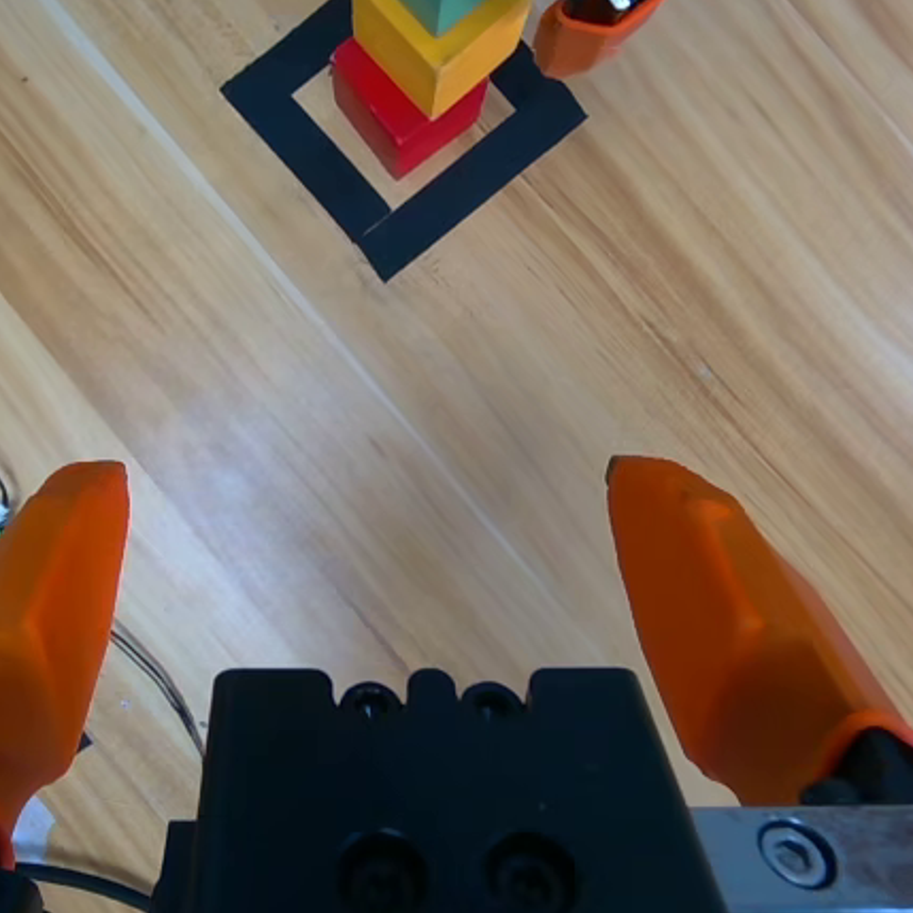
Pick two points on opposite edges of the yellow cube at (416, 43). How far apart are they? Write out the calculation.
Physical size ≈ 5.0 cm
Endpoints: (359, 42), (514, 46)
Size in pixels = √((514 − 359)² + (46 − 42)²) = 155 px
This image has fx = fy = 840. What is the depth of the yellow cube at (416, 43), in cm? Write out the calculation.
Depth = focal length × physical size ÷ size in pixels = 840 × 5.0 ÷ 155 = 27.1 cm
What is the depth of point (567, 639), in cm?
32.1
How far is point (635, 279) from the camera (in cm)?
32.1
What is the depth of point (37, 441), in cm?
33.1
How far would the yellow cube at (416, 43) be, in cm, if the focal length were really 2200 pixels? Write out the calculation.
Depth = focal length × physical size ÷ size in pixels = 2200 × 5.0 ÷ 155 = 71.0 cm
